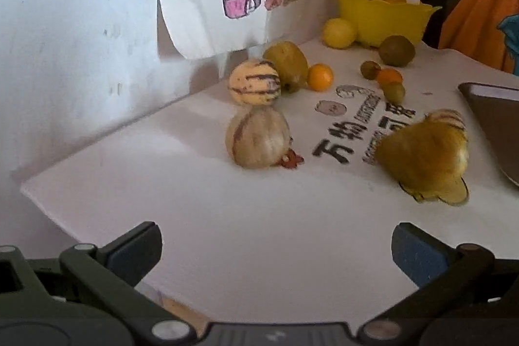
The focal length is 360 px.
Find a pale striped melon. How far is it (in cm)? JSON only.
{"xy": [255, 84], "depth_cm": 34.1}
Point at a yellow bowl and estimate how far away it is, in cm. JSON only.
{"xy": [377, 19], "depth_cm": 59.8}
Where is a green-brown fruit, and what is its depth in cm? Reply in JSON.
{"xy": [396, 51], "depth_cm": 55.0}
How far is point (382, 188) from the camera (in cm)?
26.2
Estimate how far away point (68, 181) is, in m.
0.219
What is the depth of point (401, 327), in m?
0.057
